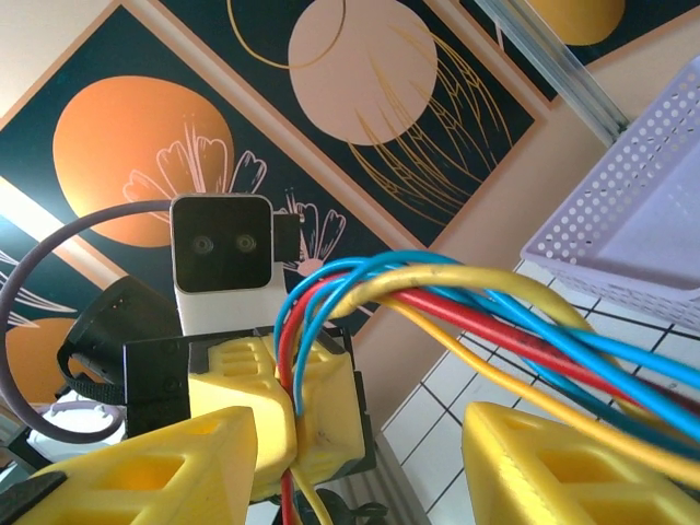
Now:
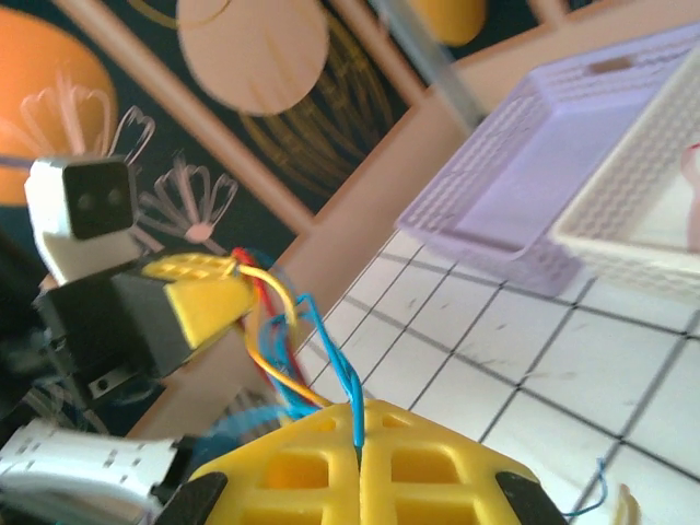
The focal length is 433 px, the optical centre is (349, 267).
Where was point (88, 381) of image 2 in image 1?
moved
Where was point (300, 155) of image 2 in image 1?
[410, 185]
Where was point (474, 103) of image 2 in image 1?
[614, 108]
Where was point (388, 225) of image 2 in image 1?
[513, 256]
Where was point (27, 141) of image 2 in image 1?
[159, 190]
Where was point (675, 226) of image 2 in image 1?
out of view
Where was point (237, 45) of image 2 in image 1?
[344, 79]
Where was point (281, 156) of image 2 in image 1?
[391, 187]
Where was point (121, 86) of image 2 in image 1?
[237, 133]
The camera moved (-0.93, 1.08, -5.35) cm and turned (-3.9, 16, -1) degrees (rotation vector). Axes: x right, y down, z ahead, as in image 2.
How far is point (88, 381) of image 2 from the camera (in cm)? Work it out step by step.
Same point in image 1: it moved, so can't triangulate
Depth by eye ≈ 22.0 cm
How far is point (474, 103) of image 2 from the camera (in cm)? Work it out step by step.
Same point in image 1: (614, 108)
Lens distortion: small
With the camera's turn undone = (614, 108) rotated by (3.9, -16, 1) degrees = (476, 98)
Shift in y = 98 − 103 = -5 px, too small to triangulate
Depth by eye ≈ 90.3 cm
